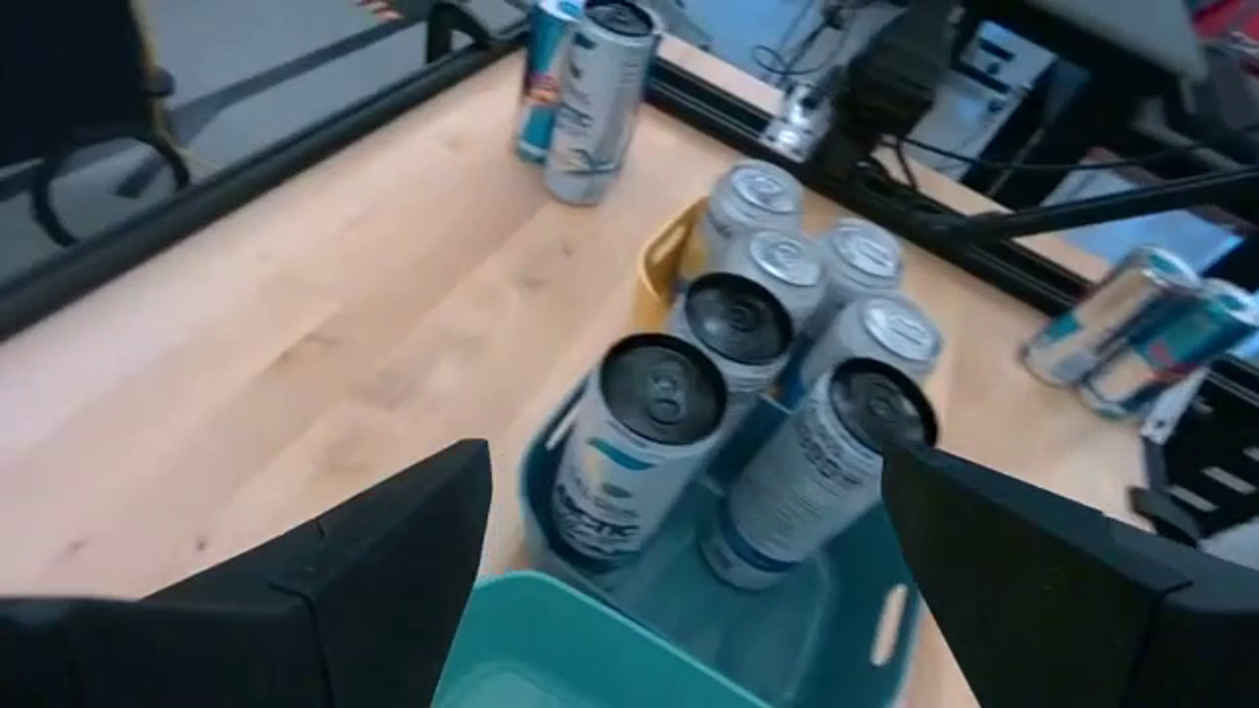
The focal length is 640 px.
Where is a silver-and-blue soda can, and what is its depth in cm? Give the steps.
Location: (604, 71)
Opposite edges: (561, 91), (637, 113)
Size in the image = sqrt((637 - 561)^2 + (113 - 91)^2) = 79 px
Real size: about 6.0 cm
Distance = focal length * real size / size in the image = 640 * 6.0 / 79 = 48.6 cm
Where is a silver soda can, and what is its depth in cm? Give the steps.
Location: (654, 402)
Opposite edges: (577, 414), (683, 485)
Size in the image = sqrt((683 - 577)^2 + (485 - 414)^2) = 128 px
Real size: about 5.2 cm
Distance = focal length * real size / size in the image = 640 * 5.2 / 128 = 26.0 cm
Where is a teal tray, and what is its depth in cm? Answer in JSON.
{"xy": [811, 640], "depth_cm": 36.7}
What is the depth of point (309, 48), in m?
2.036
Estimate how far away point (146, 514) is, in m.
0.316
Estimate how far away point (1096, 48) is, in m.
1.090
